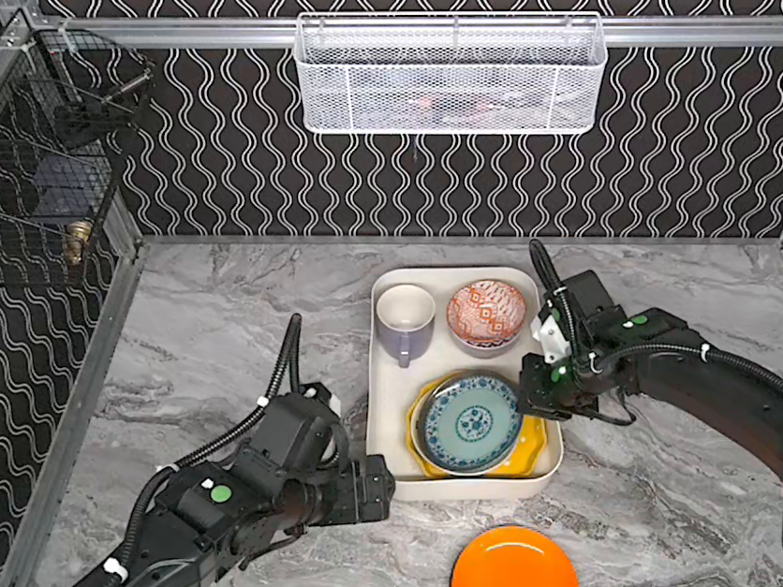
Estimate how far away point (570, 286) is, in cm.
75.3
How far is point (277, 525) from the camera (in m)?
0.59
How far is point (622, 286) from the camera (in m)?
1.17
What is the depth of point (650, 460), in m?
0.97
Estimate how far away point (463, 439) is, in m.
0.94
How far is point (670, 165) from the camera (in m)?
1.15
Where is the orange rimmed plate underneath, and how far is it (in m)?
(510, 575), 0.853 m
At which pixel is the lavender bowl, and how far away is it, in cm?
(478, 335), 106.1 cm
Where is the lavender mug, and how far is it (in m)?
(406, 316), 1.076 m
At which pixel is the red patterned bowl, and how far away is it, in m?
(488, 317), 1.073 m
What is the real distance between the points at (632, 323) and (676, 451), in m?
0.37
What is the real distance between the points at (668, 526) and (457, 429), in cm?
30.0
